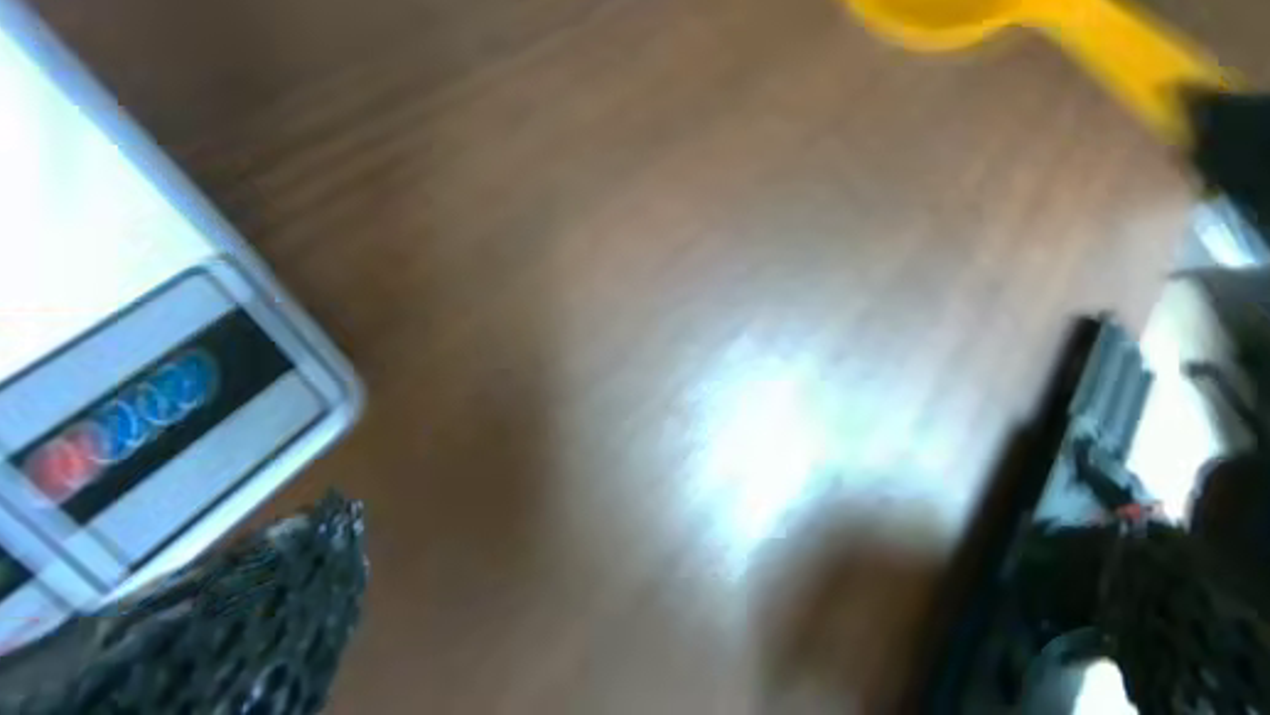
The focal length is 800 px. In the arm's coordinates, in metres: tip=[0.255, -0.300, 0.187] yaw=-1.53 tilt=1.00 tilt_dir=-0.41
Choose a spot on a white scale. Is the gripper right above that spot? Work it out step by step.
White scale: at (160, 386)
Going straight down, the gripper lands at: (383, 585)
Offset right in the image ≈ -0.069 m
Offset up in the image ≈ 0.047 m
Image right, in the arm's axes = (cos(yaw), sin(yaw)) = (cos(-1.53), sin(-1.53)) = (0.041, -0.999)
Image up, in the arm's axes = (-sin(yaw), cos(yaw)) = (0.999, 0.041)
Move = offset right × image right + offset up × image up = -0.069 × (0.041, -0.999) + 0.047 × (0.999, 0.041) = (0.044, 0.071) m
New position = tip + move = (0.255, -0.300) + (0.044, 0.071) = (0.299, -0.229) m
Length of the move = √(0.044² + 0.071²) = 0.084 m
Lined up (within 0.02 m)? 0.084 ≥ 0.02, so no
